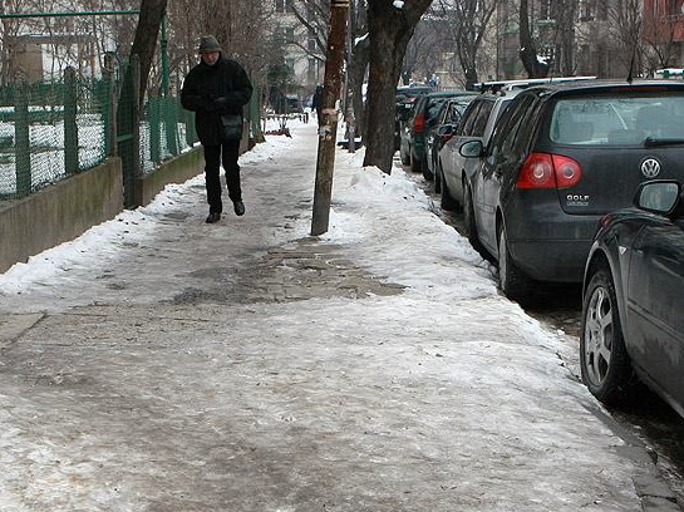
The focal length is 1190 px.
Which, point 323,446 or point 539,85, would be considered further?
point 539,85

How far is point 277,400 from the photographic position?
19.6 ft

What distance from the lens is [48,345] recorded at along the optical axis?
733cm

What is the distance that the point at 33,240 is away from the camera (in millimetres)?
10769

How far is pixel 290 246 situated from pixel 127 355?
5380mm

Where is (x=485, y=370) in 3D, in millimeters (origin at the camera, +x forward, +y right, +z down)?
(6596, 790, 636)

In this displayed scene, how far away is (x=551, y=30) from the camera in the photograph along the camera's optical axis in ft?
201

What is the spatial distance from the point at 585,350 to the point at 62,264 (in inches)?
228

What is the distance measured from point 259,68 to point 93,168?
87.2 feet

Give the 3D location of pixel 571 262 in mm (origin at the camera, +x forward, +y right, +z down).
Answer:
(8597, 1637, 54)

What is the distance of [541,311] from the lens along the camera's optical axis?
9.14m

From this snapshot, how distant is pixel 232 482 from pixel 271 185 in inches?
640

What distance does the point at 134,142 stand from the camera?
52.2 ft

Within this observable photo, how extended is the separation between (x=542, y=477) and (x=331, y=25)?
8498mm

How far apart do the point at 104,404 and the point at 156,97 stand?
15136mm

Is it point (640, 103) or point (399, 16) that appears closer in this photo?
point (640, 103)

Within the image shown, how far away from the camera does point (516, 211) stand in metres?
8.71

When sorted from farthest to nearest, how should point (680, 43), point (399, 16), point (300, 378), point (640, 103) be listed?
point (680, 43), point (399, 16), point (640, 103), point (300, 378)

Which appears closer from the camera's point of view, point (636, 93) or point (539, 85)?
point (636, 93)

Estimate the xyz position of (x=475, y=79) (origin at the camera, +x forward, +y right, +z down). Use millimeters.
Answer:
(58841, 6419, -8496)

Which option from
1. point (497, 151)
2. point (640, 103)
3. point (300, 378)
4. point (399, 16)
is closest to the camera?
point (300, 378)

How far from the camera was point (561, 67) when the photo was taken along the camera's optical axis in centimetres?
5122

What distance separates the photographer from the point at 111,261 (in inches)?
449
